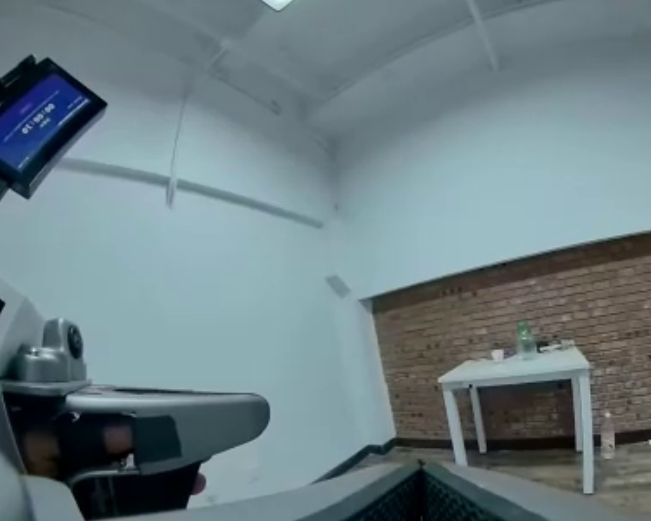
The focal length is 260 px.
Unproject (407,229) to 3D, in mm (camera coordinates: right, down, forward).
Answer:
(661, -278, 2146)

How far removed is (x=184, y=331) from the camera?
1.45 m

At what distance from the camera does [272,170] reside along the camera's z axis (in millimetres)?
2188

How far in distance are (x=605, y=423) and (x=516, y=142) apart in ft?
7.10

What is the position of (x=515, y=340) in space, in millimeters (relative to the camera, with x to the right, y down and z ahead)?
(1303, 513, 1435)

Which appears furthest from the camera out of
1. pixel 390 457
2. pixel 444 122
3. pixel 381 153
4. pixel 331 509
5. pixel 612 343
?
pixel 381 153

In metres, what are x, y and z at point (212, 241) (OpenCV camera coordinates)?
(-0.703, -0.133, 1.724)

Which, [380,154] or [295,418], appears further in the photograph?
[380,154]

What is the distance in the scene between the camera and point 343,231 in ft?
8.45

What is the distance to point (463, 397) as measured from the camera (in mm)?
1608

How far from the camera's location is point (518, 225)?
1.50m

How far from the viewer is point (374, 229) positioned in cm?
239.7

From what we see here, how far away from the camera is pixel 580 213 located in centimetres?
120.0

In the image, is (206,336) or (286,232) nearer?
(206,336)

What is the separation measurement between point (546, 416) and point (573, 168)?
1804 millimetres

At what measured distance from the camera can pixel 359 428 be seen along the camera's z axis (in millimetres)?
1993

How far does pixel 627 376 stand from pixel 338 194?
2.84 m

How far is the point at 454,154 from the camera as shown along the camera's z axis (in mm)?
1983

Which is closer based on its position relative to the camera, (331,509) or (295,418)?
(331,509)

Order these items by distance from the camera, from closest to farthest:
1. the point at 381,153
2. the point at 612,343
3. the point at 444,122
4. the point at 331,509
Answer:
the point at 331,509
the point at 612,343
the point at 444,122
the point at 381,153

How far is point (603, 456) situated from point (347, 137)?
3579 millimetres

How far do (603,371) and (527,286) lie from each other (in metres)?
0.82

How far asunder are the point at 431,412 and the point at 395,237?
1.53 m
